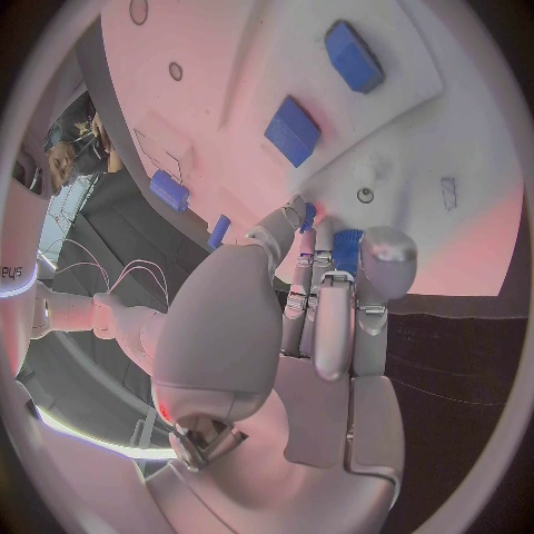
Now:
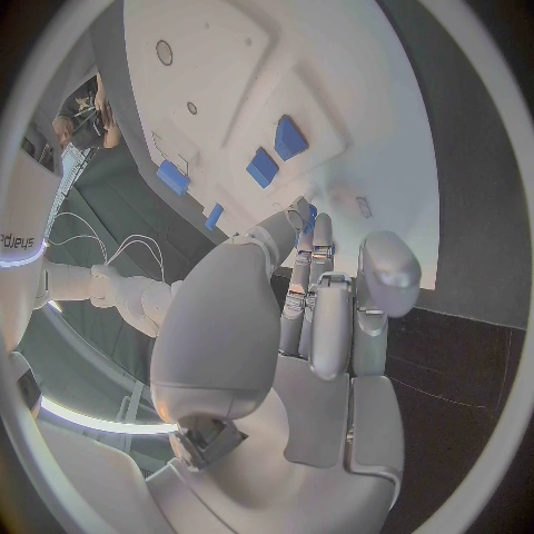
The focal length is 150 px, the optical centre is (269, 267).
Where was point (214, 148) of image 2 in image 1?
[211, 131]
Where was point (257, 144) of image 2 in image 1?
[279, 96]
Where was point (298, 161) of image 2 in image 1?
[358, 113]
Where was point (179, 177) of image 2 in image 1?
[174, 187]
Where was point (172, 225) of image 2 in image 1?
[181, 248]
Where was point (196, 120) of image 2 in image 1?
[182, 91]
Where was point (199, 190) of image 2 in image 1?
[200, 202]
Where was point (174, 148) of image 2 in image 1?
[160, 145]
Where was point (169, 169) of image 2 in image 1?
[162, 179]
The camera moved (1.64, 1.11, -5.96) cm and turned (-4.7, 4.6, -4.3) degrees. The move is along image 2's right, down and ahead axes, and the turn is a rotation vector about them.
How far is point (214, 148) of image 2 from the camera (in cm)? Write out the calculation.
Match in image 1: (211, 131)
Lens distortion: too large to triangulate
Depth: about 14.3 cm
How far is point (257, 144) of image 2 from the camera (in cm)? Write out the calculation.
Match in image 1: (279, 96)
Lens distortion: too large to triangulate
Depth: about 11.1 cm
